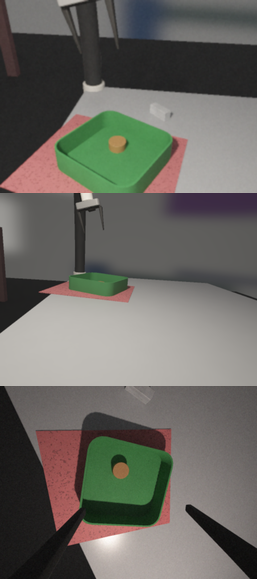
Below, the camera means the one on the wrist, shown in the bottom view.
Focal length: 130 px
Check if the bin near 128,492 is closer to camera than the block near 141,393.
Answer: No.
Which is farther from the spot the photo was taken from, the point at 165,553 or the cylinder near 120,470?
Answer: I'd go with the point at 165,553.
How far is the point at 89,498 from where the picture was taken? In centimeters, please.
Answer: About 39.0 cm.
Who's closer to the camera, the point at 54,387 or the point at 255,484?
Answer: The point at 54,387, it seems.
The point at 99,501 vs the point at 241,576: is the first one nearer the camera?
Answer: Yes.
Tell me how far into the scene the point at 167,426 sits, measured from the camera. In centimeters, please.
Answer: It's roughly 41.6 cm from the lens.
